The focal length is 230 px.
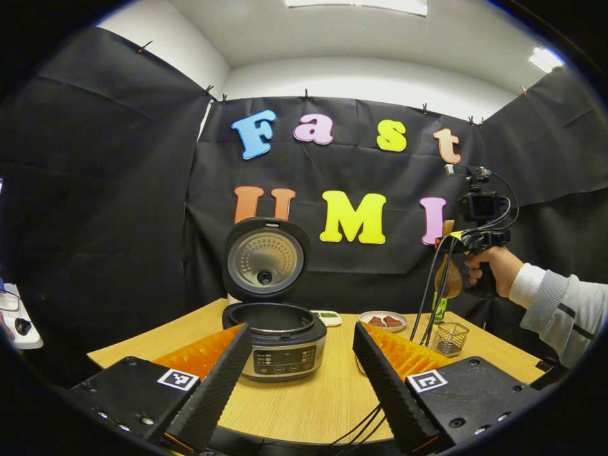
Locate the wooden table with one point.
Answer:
[320, 402]

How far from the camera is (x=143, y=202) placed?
2.600 feet

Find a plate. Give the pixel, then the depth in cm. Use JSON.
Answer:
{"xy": [383, 320], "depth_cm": 80.5}

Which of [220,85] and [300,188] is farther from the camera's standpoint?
[220,85]

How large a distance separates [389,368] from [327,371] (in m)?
0.461

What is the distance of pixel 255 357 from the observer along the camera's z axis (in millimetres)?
324

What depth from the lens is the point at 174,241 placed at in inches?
38.31

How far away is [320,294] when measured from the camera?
108.5cm

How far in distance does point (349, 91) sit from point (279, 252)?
1342 millimetres

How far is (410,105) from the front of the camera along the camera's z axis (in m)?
1.172

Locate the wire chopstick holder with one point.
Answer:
(450, 338)

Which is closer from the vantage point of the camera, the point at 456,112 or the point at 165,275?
the point at 165,275

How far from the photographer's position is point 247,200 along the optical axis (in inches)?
44.17

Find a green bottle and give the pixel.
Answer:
(439, 310)

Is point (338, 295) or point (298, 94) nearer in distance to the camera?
point (338, 295)

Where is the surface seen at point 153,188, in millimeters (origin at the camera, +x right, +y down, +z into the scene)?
(-704, -210, 840)

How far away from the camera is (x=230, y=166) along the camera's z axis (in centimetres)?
112.8

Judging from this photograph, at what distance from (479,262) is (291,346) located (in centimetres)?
37.8

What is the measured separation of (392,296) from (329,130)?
1.119 meters

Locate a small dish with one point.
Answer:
(327, 317)

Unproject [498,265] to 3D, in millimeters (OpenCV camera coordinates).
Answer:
(325, 70, 255)

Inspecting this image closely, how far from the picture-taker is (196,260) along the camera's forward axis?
1047 millimetres

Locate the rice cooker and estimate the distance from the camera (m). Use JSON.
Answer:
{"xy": [285, 356], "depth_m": 0.339}
